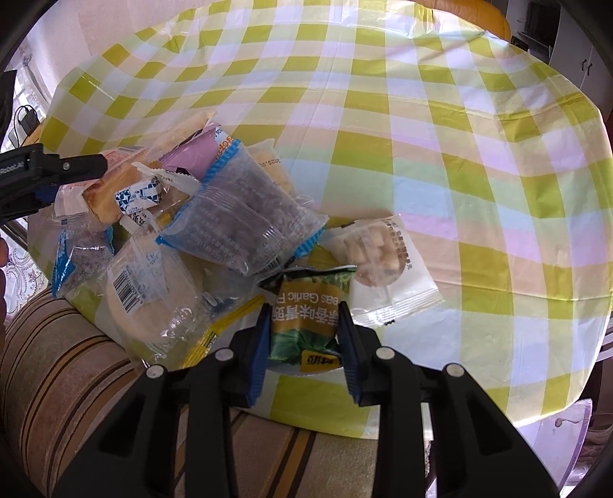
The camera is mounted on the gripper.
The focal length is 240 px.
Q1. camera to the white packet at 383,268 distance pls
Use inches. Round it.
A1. Around 5 inches

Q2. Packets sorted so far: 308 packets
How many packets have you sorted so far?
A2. 308 packets

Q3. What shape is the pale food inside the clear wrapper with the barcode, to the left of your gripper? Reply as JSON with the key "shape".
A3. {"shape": "round"}

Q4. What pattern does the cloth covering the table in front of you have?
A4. It has a checked pattern of pale and yellow-green squares.

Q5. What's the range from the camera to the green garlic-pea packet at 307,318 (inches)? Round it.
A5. Around 4 inches

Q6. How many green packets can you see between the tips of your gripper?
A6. Just one

